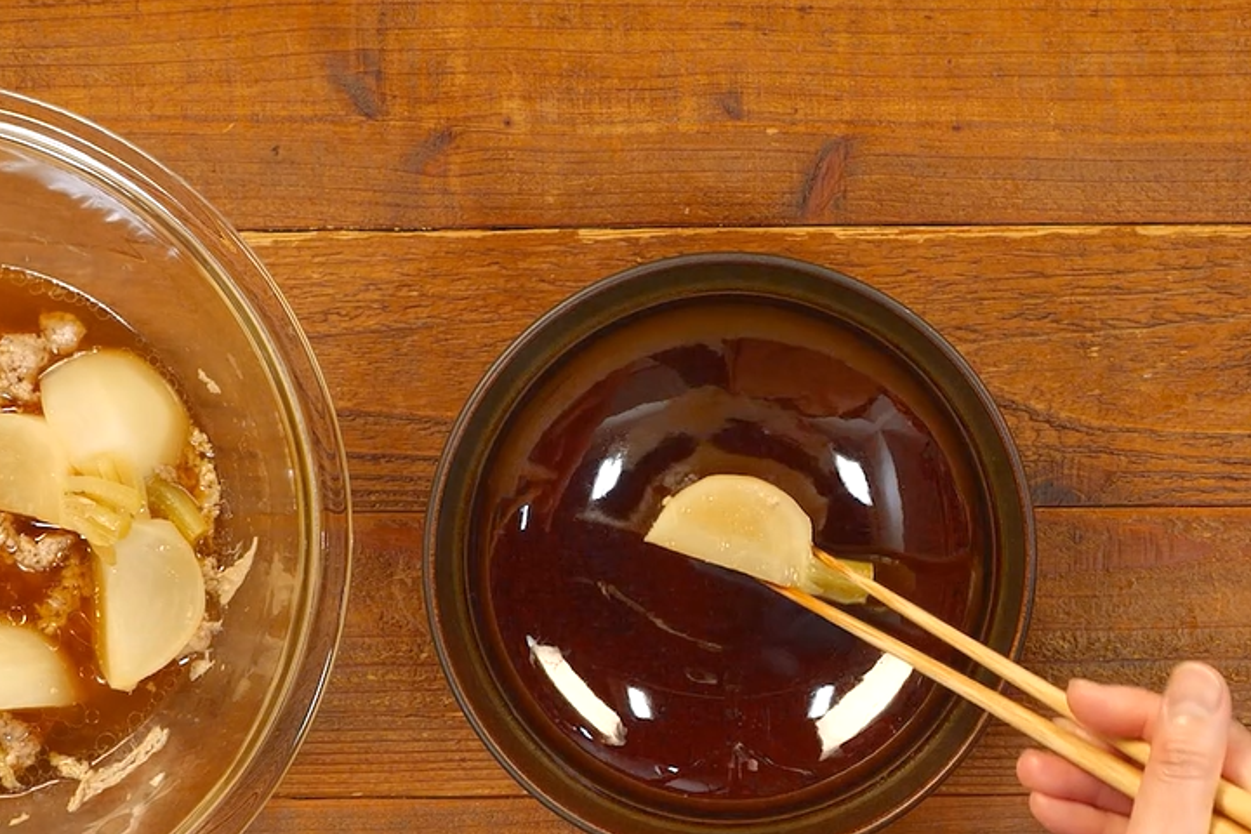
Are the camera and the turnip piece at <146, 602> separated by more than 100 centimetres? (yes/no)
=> no
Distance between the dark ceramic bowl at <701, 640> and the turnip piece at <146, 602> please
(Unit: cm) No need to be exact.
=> 16 centimetres
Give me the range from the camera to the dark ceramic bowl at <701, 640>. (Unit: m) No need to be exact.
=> 0.54 metres
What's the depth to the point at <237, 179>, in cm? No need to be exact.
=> 57 centimetres
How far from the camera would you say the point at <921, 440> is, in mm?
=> 541 millimetres
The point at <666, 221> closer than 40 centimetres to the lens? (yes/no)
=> no
